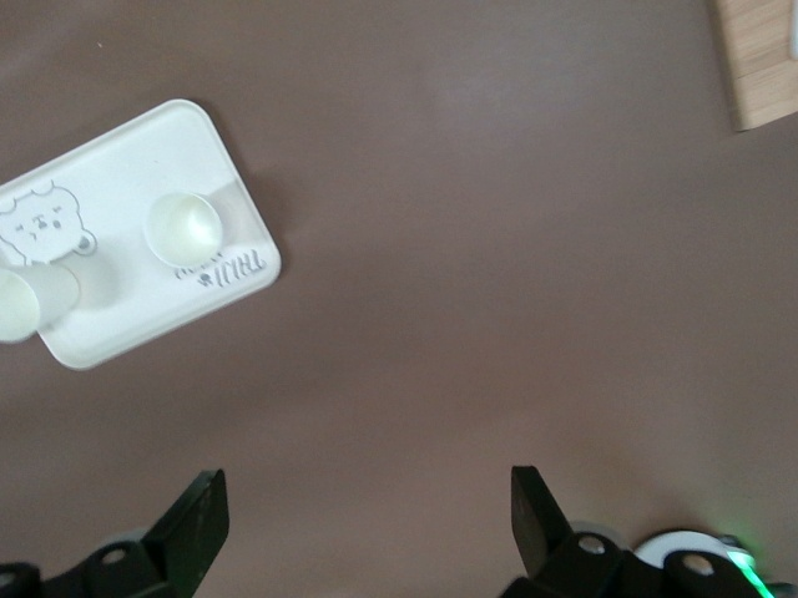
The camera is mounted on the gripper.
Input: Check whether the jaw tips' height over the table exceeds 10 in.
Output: yes
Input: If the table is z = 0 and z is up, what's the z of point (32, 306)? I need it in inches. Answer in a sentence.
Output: It's 2.7 in up.
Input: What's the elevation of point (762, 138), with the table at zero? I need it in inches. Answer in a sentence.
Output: Its height is 0.0 in.
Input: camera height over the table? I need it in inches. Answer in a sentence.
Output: The camera is at 21.8 in.
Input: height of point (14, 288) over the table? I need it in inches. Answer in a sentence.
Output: Its height is 2.8 in.
